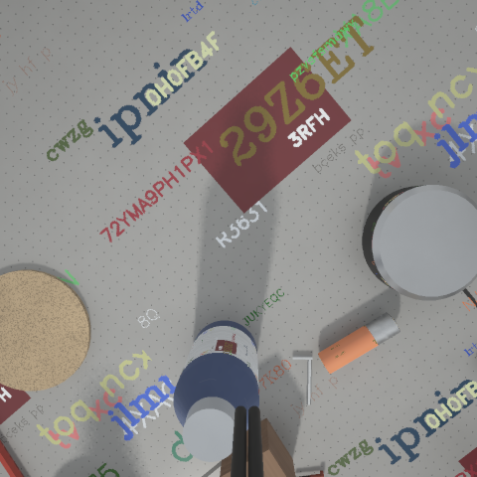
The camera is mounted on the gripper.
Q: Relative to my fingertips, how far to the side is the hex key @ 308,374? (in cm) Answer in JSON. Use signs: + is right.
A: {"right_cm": 5.0}
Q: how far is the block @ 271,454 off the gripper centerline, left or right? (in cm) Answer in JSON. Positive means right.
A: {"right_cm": 1.8}
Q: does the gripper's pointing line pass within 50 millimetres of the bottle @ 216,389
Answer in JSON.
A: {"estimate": true}
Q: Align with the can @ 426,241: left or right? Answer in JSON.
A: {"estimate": "right"}
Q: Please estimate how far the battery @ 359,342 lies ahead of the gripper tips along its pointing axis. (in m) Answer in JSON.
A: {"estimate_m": 0.150}
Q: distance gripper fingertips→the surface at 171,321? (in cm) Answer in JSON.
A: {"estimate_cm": 18.0}
